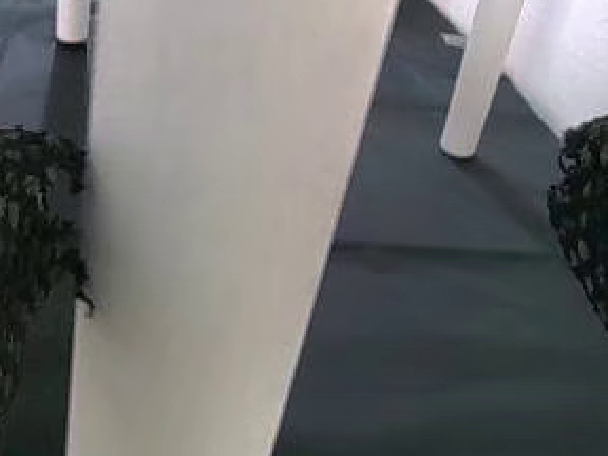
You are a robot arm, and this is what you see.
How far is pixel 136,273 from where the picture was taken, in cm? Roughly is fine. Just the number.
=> 10
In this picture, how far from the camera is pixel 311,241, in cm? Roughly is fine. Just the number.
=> 10
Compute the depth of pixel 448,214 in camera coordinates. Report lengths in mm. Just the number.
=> 543
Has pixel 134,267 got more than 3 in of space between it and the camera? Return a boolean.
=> true
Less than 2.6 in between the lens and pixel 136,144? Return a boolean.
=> false
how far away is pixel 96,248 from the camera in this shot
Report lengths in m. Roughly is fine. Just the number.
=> 0.10
